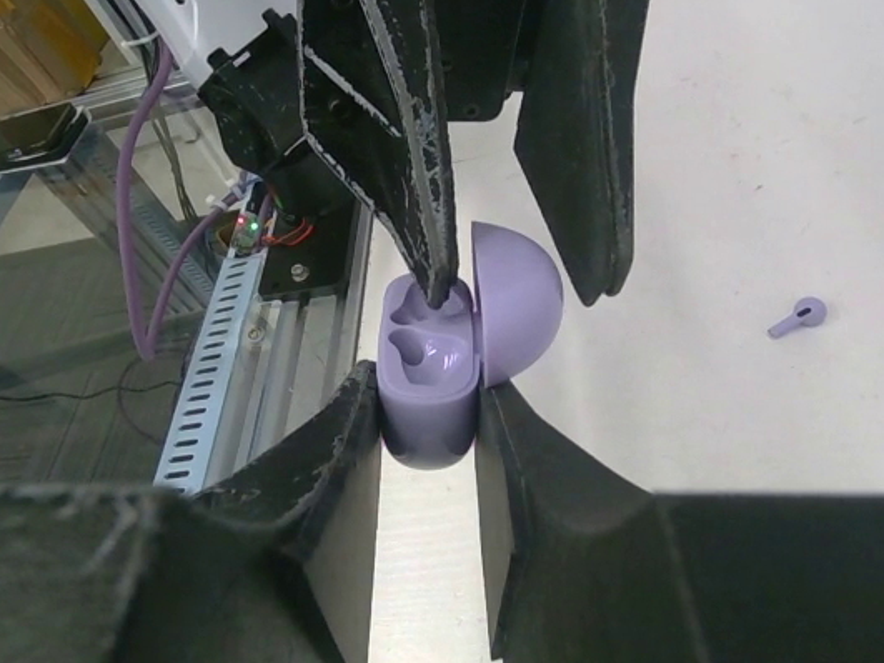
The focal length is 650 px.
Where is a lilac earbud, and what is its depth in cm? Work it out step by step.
Location: (809, 310)
Edges: (775, 323), (826, 306)
Size in pixels = √((826 - 775)² + (323 - 306)²) = 54 px
Actual size ≈ 2.7 cm
Depth = focal length · actual size / size in pixels = 650 · 2.7 / 54 = 32.5 cm
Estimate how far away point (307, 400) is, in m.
0.420
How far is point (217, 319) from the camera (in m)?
0.491
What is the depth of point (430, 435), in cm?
12.4
